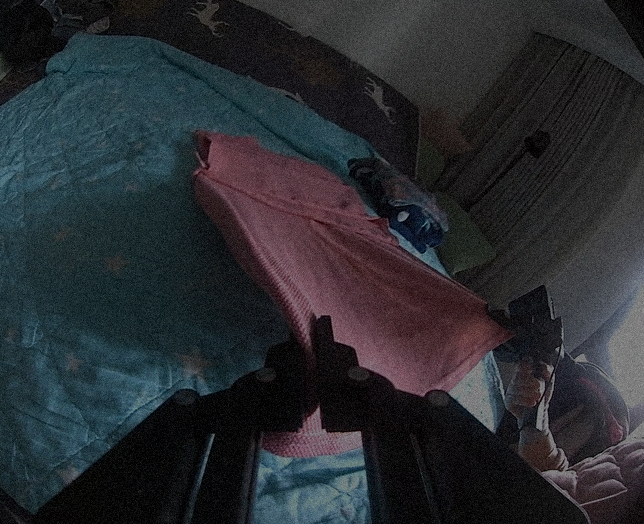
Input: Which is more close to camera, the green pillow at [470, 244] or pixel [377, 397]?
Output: Pixel [377, 397], it seems.
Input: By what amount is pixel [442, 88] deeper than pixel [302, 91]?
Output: Estimated 31 centimeters.
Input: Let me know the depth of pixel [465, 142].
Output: 131 centimeters or so.
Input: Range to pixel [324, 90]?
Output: I'd say 94 centimeters.
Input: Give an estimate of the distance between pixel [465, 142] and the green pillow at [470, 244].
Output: 69 centimeters
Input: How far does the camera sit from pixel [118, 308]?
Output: I'd estimate 16 centimeters.
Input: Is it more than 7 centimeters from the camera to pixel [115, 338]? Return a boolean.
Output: true
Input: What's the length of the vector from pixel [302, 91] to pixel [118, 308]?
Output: 102 centimeters
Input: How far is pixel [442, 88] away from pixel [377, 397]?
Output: Around 170 centimeters, point to point.
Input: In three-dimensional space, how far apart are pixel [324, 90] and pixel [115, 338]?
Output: Straight line: 113 centimeters.
